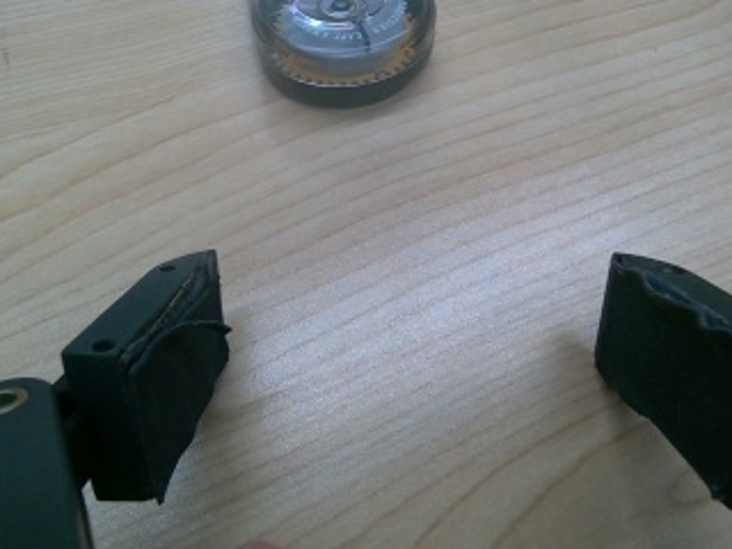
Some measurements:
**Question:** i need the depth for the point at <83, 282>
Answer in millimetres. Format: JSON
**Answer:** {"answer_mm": 110}

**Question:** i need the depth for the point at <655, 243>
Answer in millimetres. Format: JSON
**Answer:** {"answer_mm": 115}

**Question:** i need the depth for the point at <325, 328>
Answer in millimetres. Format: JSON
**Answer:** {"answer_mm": 105}

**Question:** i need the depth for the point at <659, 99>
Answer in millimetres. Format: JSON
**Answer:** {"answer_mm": 135}

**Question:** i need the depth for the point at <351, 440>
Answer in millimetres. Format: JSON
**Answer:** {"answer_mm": 95}

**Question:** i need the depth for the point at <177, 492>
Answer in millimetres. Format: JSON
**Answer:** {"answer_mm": 91}

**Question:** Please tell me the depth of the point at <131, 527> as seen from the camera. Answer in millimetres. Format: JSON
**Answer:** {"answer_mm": 88}

